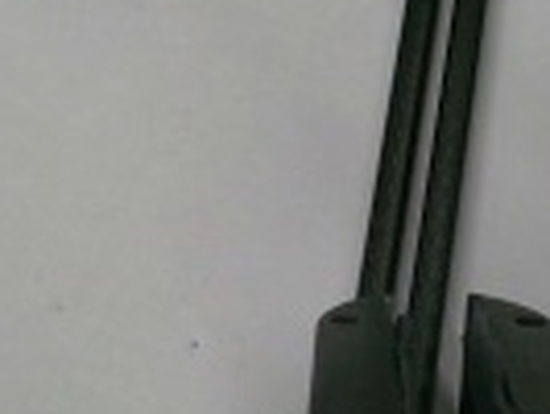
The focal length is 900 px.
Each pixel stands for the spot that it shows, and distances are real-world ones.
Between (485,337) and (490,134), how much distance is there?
54 mm

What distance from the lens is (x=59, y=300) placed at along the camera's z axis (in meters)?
0.136

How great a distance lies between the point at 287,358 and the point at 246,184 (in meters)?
0.030

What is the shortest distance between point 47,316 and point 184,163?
31 mm

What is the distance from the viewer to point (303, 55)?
0.151 meters

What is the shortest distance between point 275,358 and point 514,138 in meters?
0.048

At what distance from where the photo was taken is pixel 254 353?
12.4cm

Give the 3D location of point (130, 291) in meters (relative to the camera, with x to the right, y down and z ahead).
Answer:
(-0.021, 0.013, 0.134)

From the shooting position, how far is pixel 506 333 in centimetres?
8.6

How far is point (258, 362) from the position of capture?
12.3cm

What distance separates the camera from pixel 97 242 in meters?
0.140

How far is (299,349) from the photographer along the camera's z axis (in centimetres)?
12.3

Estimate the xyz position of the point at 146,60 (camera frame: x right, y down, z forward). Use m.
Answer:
(-0.021, -0.024, 0.157)

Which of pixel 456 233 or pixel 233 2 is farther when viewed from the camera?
pixel 233 2

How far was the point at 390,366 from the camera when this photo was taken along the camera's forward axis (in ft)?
0.268

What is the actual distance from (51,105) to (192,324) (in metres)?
0.051

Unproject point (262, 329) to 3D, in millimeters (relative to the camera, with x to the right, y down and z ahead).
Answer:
(-2, 17, 126)

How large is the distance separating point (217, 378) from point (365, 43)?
0.200 feet

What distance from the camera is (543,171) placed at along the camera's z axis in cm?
12.9

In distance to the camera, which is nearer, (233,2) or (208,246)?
(208,246)
